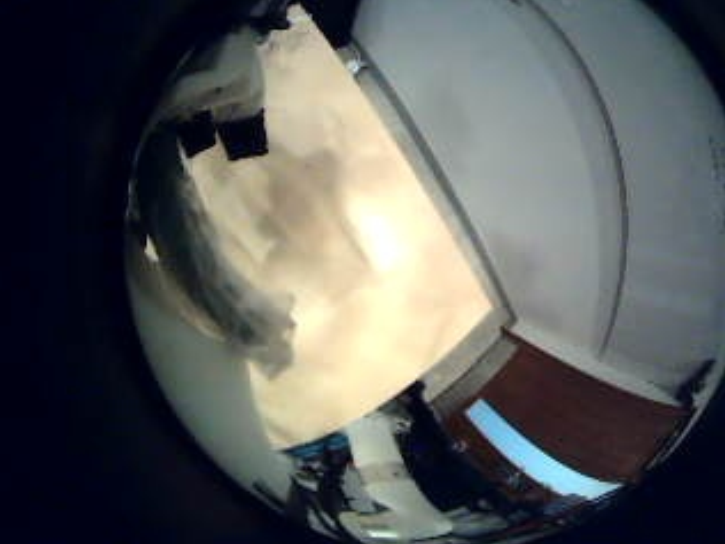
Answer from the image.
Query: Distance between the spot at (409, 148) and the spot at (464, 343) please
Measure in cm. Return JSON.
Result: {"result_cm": 146}
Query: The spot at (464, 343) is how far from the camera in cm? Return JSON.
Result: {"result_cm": 118}
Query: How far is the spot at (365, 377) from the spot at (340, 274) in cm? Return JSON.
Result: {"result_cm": 17}
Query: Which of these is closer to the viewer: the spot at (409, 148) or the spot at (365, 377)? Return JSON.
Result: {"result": "spot at (365, 377)"}
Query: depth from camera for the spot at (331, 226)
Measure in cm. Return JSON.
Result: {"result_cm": 20}
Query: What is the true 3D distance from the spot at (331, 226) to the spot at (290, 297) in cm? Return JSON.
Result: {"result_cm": 10}
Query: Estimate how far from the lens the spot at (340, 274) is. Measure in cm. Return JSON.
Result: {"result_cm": 21}
